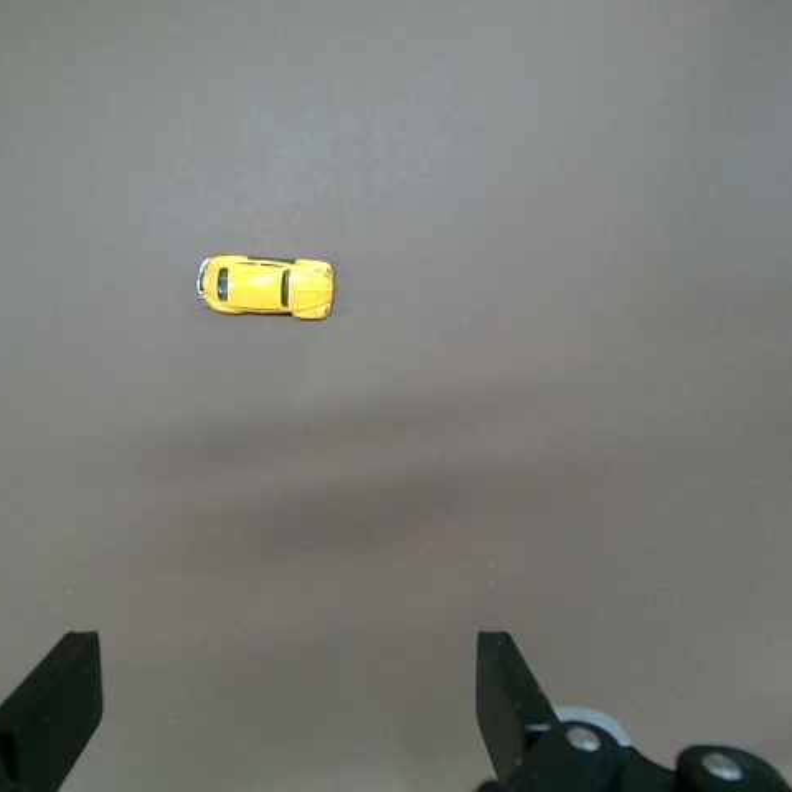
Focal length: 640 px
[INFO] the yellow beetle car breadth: 0.043 metres
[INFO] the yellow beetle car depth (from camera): 0.500 metres
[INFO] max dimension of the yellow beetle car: 0.108 metres
